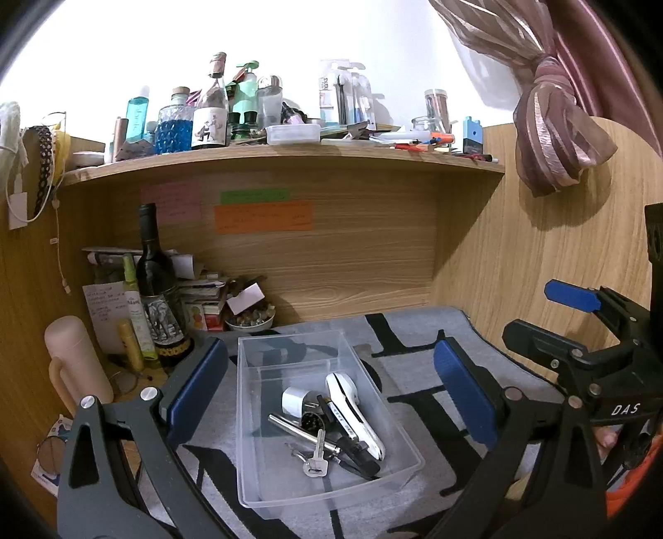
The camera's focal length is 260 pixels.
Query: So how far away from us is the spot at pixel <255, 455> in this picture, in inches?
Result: 9.3 in
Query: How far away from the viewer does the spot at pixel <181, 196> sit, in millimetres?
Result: 457 mm
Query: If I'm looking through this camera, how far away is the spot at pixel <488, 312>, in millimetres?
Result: 450 mm
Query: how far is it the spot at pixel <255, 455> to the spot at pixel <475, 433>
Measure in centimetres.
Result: 27.9 cm
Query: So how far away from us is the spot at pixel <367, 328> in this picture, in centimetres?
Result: 53.2 cm
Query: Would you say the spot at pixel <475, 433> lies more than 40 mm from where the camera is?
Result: yes
